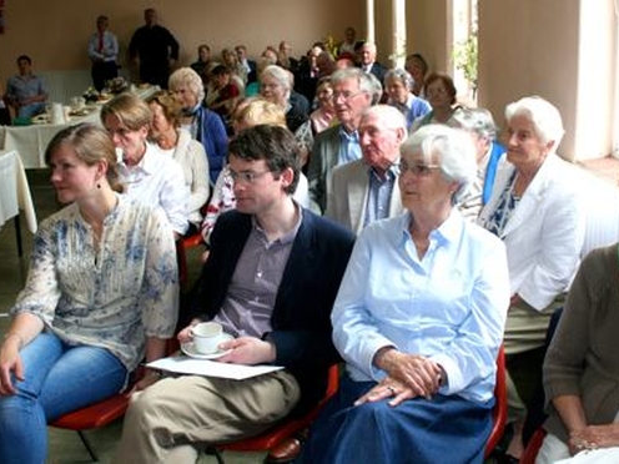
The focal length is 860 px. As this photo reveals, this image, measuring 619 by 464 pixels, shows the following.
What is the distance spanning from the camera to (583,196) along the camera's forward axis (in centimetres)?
303

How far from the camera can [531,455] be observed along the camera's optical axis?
2.14 metres

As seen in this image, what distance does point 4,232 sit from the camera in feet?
23.4

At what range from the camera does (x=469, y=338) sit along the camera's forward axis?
218 centimetres

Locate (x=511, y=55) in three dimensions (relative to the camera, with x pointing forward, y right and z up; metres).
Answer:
(5.40, 1.28, 1.12)

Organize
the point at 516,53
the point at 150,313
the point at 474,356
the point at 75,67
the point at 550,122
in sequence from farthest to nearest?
the point at 75,67 > the point at 516,53 > the point at 550,122 > the point at 150,313 > the point at 474,356

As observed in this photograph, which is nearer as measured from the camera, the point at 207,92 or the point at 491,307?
the point at 491,307

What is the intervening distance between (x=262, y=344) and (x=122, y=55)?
1467 centimetres

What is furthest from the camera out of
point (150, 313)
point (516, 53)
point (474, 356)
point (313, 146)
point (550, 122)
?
point (516, 53)

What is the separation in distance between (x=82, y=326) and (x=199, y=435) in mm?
676

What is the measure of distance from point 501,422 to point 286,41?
14614 mm

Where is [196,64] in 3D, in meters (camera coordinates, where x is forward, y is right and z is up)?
(15.02, -1.97, 2.93)

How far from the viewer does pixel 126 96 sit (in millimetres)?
3830

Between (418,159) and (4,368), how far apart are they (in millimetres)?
1265

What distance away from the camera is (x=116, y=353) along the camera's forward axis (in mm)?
2610

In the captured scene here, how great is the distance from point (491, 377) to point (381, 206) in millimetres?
1293

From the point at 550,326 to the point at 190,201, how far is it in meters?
2.25

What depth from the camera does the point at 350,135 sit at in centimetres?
408

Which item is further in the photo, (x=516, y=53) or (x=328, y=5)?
(x=328, y=5)

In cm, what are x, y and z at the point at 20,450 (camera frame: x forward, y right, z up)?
(234, -78, -59)

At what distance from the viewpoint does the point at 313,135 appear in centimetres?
481

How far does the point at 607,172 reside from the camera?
401 cm

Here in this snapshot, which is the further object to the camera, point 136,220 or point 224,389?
point 136,220
